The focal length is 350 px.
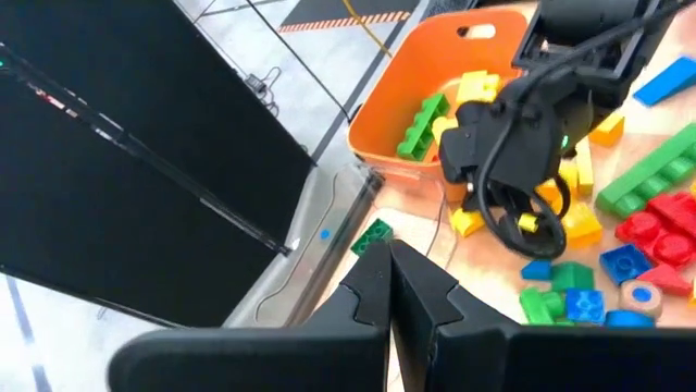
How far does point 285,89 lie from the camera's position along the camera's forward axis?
258.8cm

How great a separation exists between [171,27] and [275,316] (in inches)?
46.97

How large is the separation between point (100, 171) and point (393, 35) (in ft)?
5.945

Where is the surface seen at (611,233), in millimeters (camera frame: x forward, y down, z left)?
(390, 38, -292)

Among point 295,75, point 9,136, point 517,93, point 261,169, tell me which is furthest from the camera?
point 295,75

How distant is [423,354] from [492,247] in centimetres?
42.0

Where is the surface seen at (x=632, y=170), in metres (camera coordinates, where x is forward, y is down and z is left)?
(0.387, -0.032, -0.313)

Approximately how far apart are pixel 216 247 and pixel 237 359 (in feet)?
5.171

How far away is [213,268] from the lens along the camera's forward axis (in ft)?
4.986

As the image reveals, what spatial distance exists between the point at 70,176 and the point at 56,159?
0.206 ft

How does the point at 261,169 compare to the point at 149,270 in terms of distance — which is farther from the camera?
the point at 261,169

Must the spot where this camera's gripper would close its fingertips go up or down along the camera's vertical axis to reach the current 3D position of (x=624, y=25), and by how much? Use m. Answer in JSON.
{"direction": "up", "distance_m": 0.131}

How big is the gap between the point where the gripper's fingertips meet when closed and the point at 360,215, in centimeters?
45.4

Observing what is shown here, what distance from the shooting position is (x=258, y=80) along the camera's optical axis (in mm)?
2835

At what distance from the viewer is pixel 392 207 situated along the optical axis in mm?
556

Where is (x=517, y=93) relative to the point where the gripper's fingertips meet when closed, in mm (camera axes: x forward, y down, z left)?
(125, -90, -101)

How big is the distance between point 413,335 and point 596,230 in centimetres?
39.2

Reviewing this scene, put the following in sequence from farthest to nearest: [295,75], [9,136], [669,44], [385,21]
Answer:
[295,75]
[385,21]
[9,136]
[669,44]

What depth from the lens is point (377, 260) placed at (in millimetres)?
88

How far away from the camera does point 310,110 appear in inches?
90.98

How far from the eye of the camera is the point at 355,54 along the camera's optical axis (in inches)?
93.71

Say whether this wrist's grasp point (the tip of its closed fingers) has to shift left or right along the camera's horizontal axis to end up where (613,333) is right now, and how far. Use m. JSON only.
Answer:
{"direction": "right", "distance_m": 0.016}

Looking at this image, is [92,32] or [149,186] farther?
[149,186]

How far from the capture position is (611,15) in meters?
0.234

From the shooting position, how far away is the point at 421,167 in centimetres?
43.0

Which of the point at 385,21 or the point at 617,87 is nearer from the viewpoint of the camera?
the point at 617,87

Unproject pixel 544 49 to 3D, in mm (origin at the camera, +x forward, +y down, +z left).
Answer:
(284, -122, -157)
